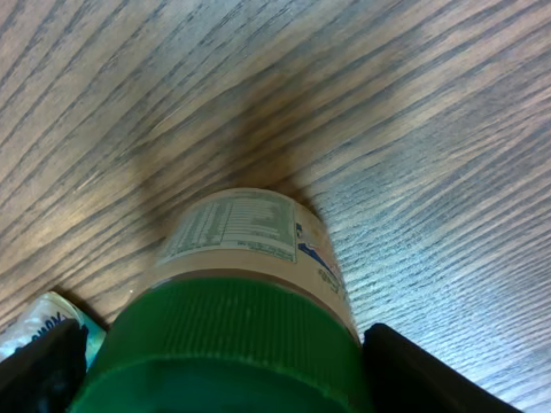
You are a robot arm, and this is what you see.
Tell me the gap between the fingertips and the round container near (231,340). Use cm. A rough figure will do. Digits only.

3

